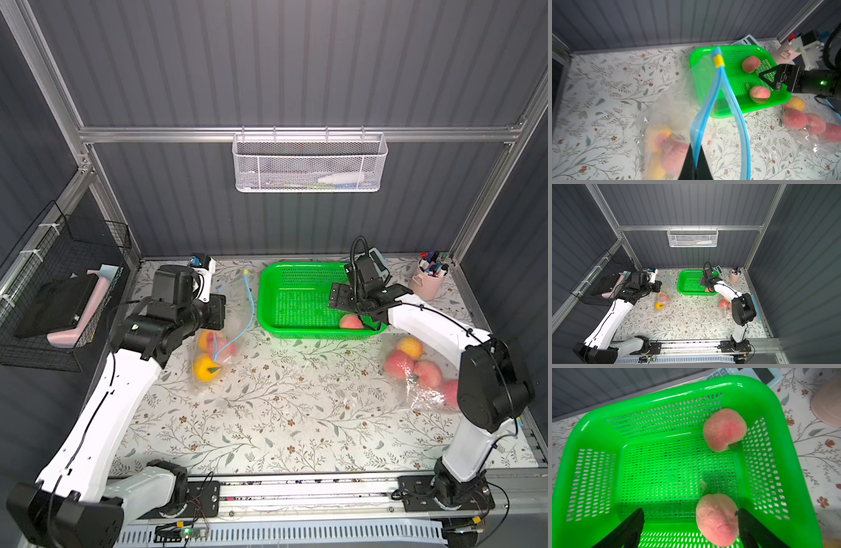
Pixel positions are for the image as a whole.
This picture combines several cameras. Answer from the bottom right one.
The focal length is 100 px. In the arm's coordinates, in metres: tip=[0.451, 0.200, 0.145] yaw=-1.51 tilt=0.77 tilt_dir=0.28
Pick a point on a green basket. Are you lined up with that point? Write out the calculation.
Green basket: pixel (795, 464)
Going straight down, the gripper lands at: (701, 503)
Offset right in the picture ≈ 0.116 m
Offset up in the picture ≈ 0.047 m
Picture right, in the arm's axes = (cos(yaw), sin(yaw)) = (cos(-1.51), sin(-1.51)) = (0.061, -0.998)
Picture up, in the arm's axes = (-sin(yaw), cos(yaw)) = (0.998, 0.061)
Move = offset right × picture right + offset up × picture up = 0.116 × (0.061, -0.998) + 0.047 × (0.998, 0.061) = (0.054, -0.113) m
New position = tip + move = (0.451, 0.200) + (0.054, -0.113) = (0.505, 0.087) m
Length of the move = √(0.054² + (-0.113)²) = 0.125 m
Lined up (within 0.02 m)? 0.125 ≥ 0.02, so no
